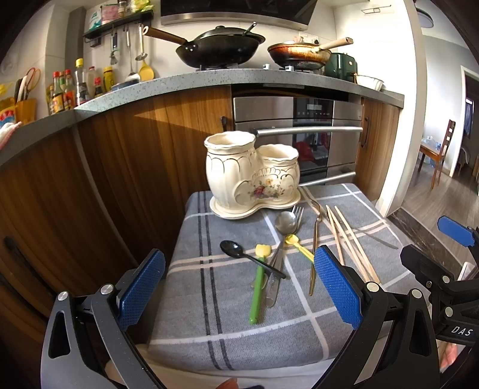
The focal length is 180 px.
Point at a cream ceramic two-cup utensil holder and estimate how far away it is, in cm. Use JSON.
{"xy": [248, 179], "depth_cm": 29.5}
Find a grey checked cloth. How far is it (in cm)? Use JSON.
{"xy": [202, 330], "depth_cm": 18.1}
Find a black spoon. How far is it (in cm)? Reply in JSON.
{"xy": [230, 247], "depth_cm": 28.5}
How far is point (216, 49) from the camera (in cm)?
49.9
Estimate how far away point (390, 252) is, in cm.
24.2
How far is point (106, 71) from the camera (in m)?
0.59
